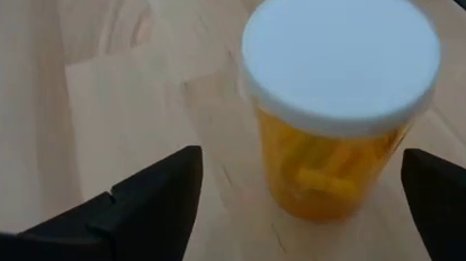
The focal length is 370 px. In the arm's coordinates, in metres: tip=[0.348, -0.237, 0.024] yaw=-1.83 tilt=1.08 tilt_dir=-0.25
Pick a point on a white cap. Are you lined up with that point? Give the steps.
White cap: at (342, 48)
Spot straight below the gripper: (309, 168)
Gap right in the image ≈ 0.006 m
Gap up in the image ≈ 0.006 m
Image right, in the arm's axes = (cos(yaw), sin(yaw)) = (cos(-1.83), sin(-1.83)) = (-0.256, -0.967)
Image up, in the arm's axes = (-sin(yaw), cos(yaw)) = (0.967, -0.256)
Move = gap right × image right + gap up × image up = 0.006 × (-0.256, -0.967) + 0.006 × (0.967, -0.256) = (0.004, -0.007) m
Goal = tip + move = (0.348, -0.237) + (0.004, -0.007) = (0.352, -0.244) m
Length of the move = √(0.004² + (-0.007)²) = 0.008 m
Lined up (within 0.02 m)? 0.008 < 0.02, so yes
